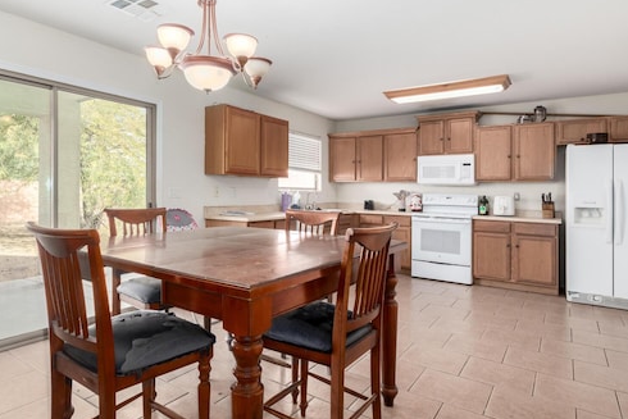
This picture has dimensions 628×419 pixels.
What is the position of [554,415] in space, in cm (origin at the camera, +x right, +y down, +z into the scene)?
(125, 108, 230)

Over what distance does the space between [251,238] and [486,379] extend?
5.64 feet

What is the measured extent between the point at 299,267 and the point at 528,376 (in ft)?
6.75

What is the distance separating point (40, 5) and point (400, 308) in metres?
3.99

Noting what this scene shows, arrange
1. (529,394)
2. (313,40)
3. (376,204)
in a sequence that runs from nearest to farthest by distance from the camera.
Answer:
(529,394)
(313,40)
(376,204)

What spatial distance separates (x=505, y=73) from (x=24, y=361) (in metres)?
4.85

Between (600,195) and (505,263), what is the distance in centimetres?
123

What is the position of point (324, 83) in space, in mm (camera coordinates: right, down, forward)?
(114, -1454, 4511)

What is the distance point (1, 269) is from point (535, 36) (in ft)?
14.6

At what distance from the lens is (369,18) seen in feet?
9.16

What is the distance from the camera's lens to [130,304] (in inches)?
140

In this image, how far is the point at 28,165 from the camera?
2860mm

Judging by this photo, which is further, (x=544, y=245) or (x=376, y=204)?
(x=376, y=204)

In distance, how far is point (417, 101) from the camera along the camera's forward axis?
5.14 m

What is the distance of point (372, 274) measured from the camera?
5.78 feet

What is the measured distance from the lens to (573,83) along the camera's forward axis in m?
4.55

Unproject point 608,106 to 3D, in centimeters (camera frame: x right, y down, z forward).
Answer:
(350, -125, 503)

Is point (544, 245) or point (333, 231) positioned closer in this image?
point (333, 231)

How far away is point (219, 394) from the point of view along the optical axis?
2321 mm

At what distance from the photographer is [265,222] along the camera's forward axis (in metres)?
4.44

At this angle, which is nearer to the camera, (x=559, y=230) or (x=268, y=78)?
(x=268, y=78)

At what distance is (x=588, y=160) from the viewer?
446 centimetres

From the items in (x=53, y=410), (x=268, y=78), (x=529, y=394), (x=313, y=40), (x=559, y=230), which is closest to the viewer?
(x=53, y=410)
